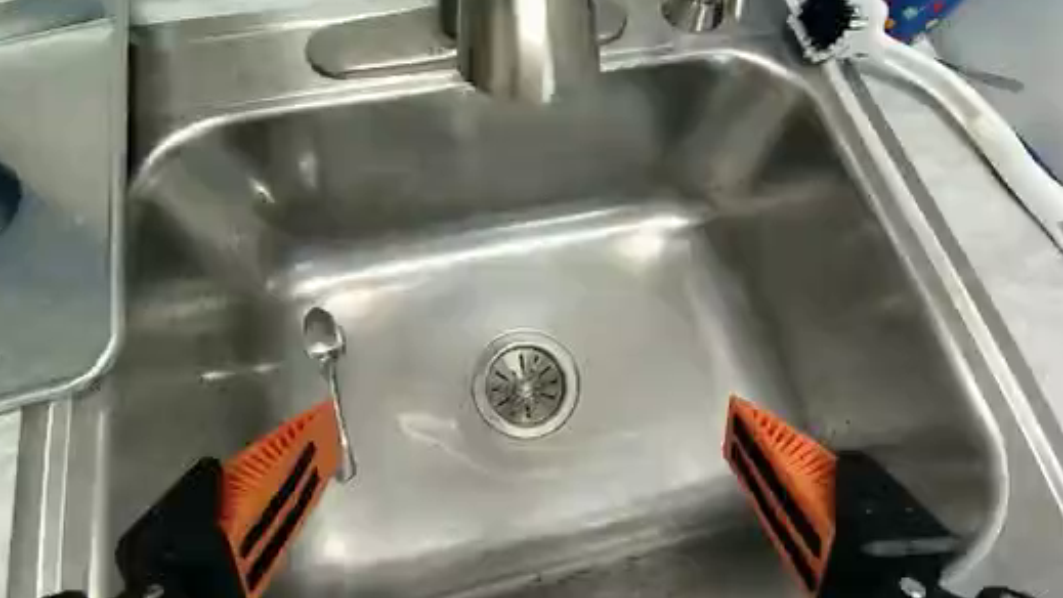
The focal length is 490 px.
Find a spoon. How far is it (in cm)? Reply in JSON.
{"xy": [334, 383], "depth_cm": 51.5}
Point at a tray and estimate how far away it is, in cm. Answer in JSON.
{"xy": [44, 269], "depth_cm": 31.2}
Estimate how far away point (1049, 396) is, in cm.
33.0
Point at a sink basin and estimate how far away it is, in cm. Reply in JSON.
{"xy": [468, 308], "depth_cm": 55.5}
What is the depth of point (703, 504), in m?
0.493
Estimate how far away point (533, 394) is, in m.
0.536
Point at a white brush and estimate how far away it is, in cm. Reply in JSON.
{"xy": [969, 115], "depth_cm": 39.2}
